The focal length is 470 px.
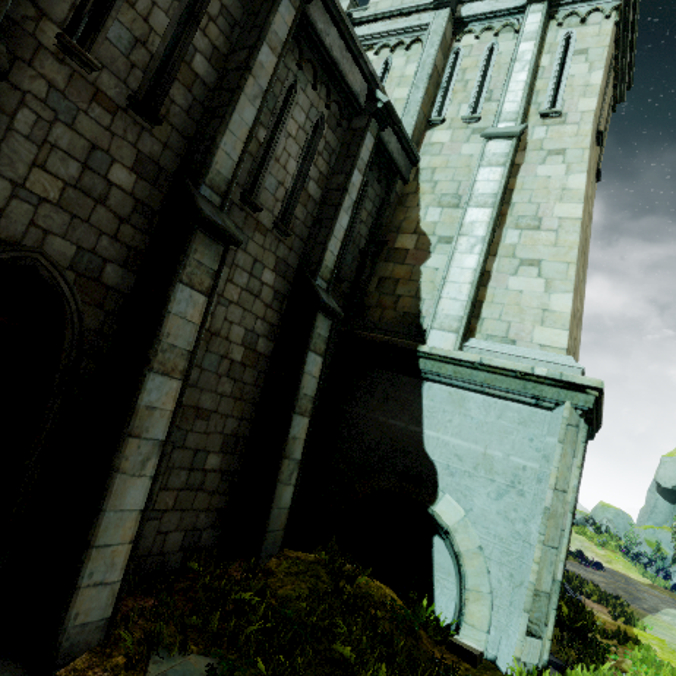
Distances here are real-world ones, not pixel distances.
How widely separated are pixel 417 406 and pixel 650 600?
1929cm

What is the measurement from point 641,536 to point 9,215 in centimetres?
4439

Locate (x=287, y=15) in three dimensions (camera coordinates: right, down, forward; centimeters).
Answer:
(-79, -509, 697)

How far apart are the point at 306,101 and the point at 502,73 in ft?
21.4

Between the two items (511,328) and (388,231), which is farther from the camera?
(388,231)

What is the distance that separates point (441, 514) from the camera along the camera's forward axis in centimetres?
899

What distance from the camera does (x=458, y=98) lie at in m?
12.3

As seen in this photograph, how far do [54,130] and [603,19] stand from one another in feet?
41.5

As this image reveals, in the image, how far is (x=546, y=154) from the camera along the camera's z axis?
1061 centimetres

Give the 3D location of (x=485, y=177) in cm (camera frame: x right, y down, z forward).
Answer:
(338, -372, 1054)

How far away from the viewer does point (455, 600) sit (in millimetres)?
8831

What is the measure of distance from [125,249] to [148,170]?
3.66ft

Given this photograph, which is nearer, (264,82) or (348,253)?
(264,82)

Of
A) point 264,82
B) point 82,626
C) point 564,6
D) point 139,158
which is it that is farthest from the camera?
point 564,6

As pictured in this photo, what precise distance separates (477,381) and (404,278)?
3.17 meters

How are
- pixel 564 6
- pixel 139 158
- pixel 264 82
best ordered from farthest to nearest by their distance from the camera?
pixel 564 6, pixel 264 82, pixel 139 158

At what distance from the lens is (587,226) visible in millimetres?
11593

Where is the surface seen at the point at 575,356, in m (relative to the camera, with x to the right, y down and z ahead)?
(5.77, 0.39, 11.49)

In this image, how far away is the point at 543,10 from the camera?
37.4 feet

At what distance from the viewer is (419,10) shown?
531 inches

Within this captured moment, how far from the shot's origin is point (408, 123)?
39.6 feet

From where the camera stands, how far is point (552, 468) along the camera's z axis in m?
8.19

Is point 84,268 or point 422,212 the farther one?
point 422,212
